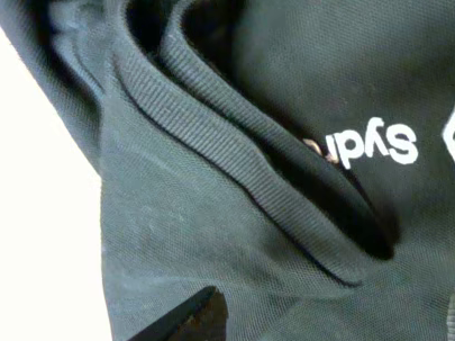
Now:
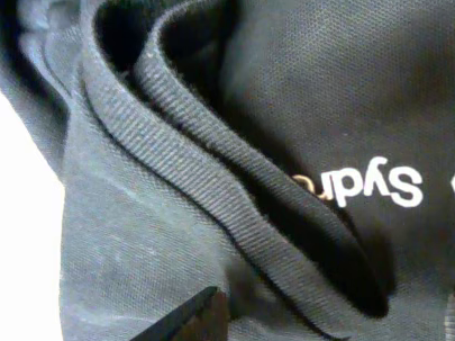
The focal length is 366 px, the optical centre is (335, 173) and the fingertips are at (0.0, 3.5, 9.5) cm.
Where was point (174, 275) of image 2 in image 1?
[203, 236]
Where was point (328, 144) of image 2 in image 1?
[330, 109]
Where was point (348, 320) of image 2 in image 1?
[359, 265]
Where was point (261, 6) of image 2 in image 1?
out of view
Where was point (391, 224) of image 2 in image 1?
[392, 179]
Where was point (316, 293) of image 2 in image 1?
[329, 241]
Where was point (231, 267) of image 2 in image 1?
[253, 224]
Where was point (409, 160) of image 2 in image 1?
[403, 119]
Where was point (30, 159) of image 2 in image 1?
[64, 150]
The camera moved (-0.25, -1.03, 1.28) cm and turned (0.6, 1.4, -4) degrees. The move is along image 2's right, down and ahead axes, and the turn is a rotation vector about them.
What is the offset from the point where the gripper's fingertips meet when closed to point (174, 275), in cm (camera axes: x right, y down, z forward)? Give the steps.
In image 1: (203, 236)
Lens distortion: small
With the camera's turn undone = (203, 236) rotated by (-0.6, -1.4, 4) degrees = (188, 231)
Parallax in y = 231 - 275 = -44 px
Pixels from centre = 231 - 173 = 58 px
Depth = (focal length × move down - pixels from centre × move ahead) / parallax = (366 × (-1.03) - 58 × 1.28) / (-44) = (-376.98 - 74.24) / (-44) = -451.22 / (-44) = 10.3 cm
Right of the camera = (x - centre x) × depth / focal length = (174 - 335) × 10.3 / 366 = -4.5 cm
Down from the camera = (y - centre y) × depth / focal length = (275 - 173) × 10.3 / 366 = 2.9 cm
Offset = (right, down, depth) - fingertips = (-4.5, 2.9, 10.3) - (0.0, 3.5, 9.5) = (-4.5, -0.6, 0.8) cm
Between the fingers? maybe
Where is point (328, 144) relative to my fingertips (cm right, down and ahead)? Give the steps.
In image 1: (330, 109)
Lens distortion: small
With the camera's turn undone = (330, 109) rotated by (-0.6, -1.4, 4) degrees = (325, 112)
Parallax in y = 112 - 144 = -32 px
Pixels from centre = 112 - 173 = -61 px
Depth = (focal length × move down - pixels from centre × move ahead) / parallax = (366 × (-1.03) - (-61) × 1.28) / (-32) = (-376.98 - (-78.08)) / (-32) = -298.9 / (-32) = 9.3 cm
Right of the camera = (x - centre x) × depth / focal length = (328 - 335) × 9.3 / 366 = -0.2 cm
Down from the camera = (y - centre y) × depth / focal length = (144 - 173) × 9.3 / 366 = -0.7 cm
Offset = (right, down, depth) - fingertips = (-0.2, -0.7, 9.3) - (0.0, 3.5, 9.5) = (-0.2, -4.2, -0.2) cm
Between the fingers? no
